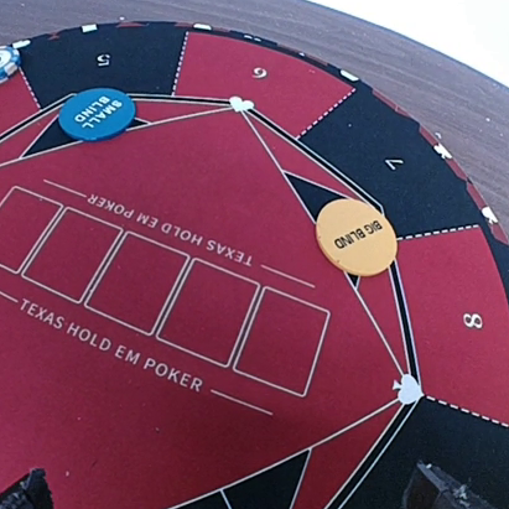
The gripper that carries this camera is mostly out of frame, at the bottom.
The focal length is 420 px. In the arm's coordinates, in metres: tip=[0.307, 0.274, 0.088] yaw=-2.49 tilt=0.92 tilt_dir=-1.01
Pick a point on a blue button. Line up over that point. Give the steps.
Blue button: at (94, 115)
Where the gripper would land: (212, 496)
Gap right in the picture ≈ -0.075 m
Gap up in the picture ≈ 0.207 m
Picture right, in the arm's axes = (cos(yaw), sin(yaw)) = (cos(-2.49), sin(-2.49)) = (-0.795, -0.606)
Picture up, in the arm's axes = (-sin(yaw), cos(yaw)) = (0.606, -0.795)
Move = gap right × picture right + gap up × picture up = -0.075 × (-0.795, -0.606) + 0.207 × (0.606, -0.795) = (0.185, -0.119) m
New position = tip + move = (0.307, 0.274) + (0.185, -0.119) = (0.492, 0.155) m
Distance to move = √(0.185² + (-0.119)²) = 0.220 m
Lined up to begin with (within 0.02 m)? 0.220 ≥ 0.02, so no
